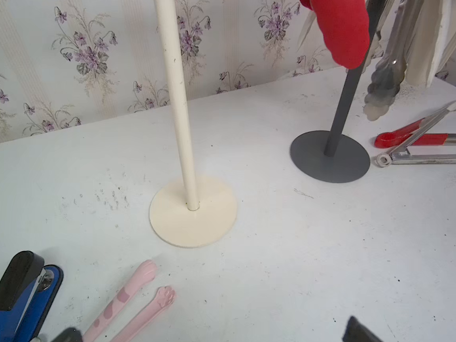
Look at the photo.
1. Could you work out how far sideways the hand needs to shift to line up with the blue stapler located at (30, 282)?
Left 21.4 cm.
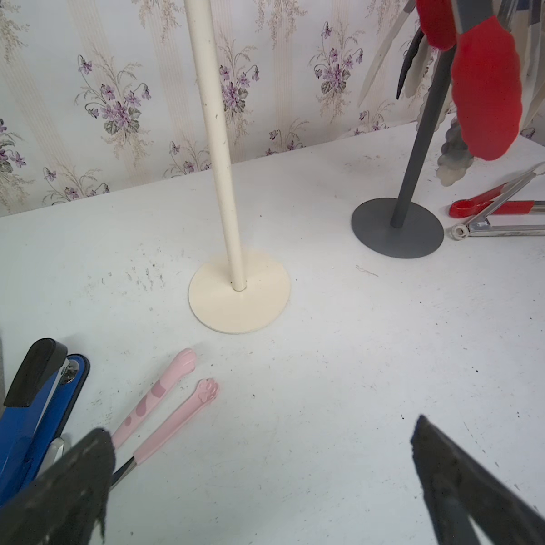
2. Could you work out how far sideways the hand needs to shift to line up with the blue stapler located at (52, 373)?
Left 21.4 cm.
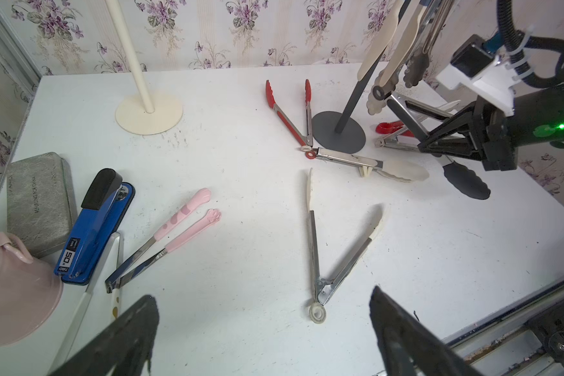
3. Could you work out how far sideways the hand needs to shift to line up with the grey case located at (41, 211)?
Left 31.8 cm.
